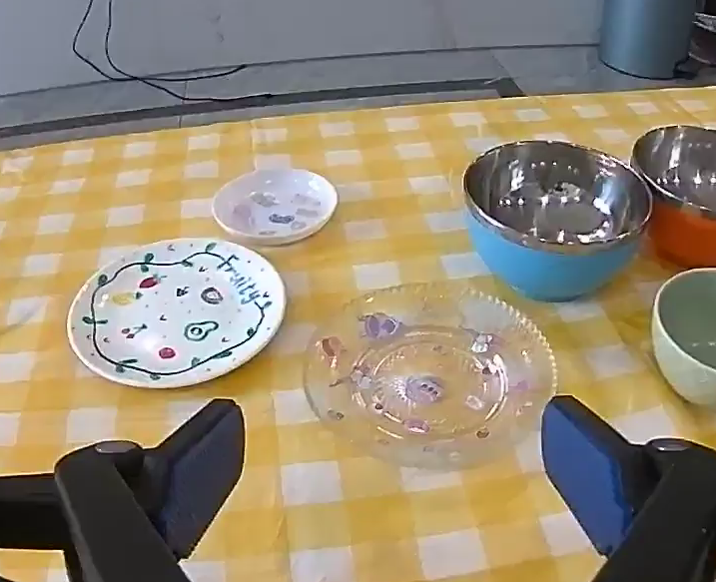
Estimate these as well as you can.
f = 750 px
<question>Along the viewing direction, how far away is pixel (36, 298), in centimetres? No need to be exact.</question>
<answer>51 cm</answer>
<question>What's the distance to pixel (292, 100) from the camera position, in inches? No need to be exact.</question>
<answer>66 in</answer>
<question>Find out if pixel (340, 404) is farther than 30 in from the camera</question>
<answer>No</answer>
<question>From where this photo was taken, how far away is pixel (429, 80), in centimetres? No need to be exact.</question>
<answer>176 cm</answer>
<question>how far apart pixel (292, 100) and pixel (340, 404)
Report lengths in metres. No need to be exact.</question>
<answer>1.35 m</answer>
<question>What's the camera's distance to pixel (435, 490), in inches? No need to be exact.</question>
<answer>15 in</answer>
